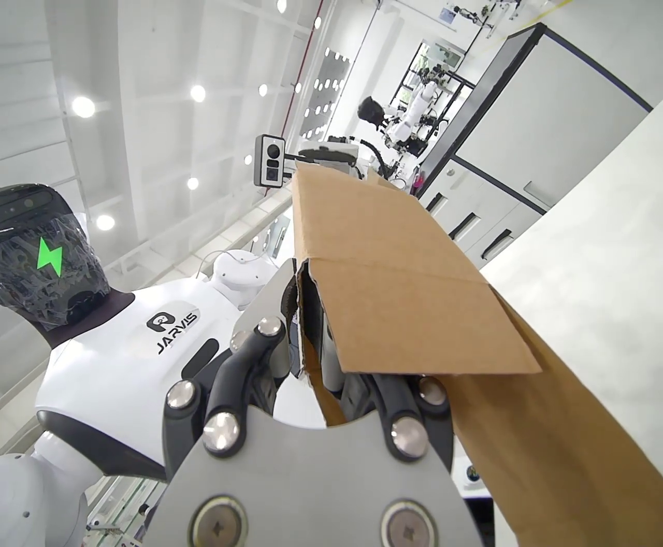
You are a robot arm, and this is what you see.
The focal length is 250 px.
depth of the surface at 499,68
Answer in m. 0.663 metres from the camera.
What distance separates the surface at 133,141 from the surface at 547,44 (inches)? 180.1 inches or so.
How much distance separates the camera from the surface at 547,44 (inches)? Looks like 20.7 inches.
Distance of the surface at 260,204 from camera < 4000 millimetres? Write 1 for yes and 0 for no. 0
